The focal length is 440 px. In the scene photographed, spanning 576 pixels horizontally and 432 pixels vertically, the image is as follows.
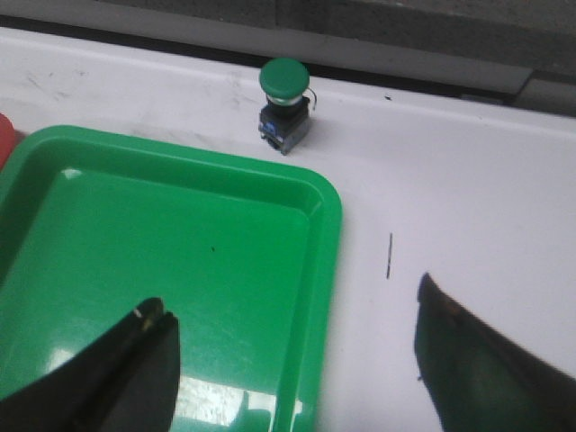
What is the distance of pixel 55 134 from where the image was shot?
0.351 meters

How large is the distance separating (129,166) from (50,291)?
10.9cm

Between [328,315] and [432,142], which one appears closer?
[328,315]

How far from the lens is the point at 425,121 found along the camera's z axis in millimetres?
406

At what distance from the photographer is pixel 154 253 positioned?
1.114 ft

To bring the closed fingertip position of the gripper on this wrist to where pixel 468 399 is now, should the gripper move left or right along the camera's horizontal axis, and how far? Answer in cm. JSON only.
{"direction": "right", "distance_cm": 3.2}

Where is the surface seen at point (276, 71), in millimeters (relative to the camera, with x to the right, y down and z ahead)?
(-6, -99, 330)

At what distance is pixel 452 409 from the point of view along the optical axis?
0.306 ft

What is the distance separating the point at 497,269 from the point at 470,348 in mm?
291

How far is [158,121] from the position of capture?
0.397m

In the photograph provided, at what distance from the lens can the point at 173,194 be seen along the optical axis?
0.362 m

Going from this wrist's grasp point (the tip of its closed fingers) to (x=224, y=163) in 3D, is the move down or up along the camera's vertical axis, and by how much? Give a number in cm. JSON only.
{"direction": "up", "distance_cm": 6.5}

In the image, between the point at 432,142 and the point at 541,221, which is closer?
the point at 541,221

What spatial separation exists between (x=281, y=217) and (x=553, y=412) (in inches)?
11.70

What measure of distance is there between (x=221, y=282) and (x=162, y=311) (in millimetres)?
232

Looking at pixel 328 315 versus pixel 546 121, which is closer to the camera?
pixel 328 315

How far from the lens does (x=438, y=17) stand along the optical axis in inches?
13.29

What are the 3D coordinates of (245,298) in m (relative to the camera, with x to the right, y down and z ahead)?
(-0.030, 0.068, 0.326)

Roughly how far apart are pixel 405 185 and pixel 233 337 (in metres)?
0.187

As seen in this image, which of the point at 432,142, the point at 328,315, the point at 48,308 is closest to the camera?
the point at 328,315

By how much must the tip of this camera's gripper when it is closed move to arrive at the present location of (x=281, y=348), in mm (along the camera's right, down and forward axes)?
(-6, 68, 195)

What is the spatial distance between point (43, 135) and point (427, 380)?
345 mm

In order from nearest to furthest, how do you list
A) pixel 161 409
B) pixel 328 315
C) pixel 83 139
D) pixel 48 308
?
1. pixel 161 409
2. pixel 328 315
3. pixel 48 308
4. pixel 83 139

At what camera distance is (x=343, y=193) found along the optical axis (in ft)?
1.214

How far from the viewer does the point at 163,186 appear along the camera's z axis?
0.365m

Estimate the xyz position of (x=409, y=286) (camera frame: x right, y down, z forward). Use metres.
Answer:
(0.093, 0.061, 0.336)

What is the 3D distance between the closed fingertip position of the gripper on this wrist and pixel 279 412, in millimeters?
202
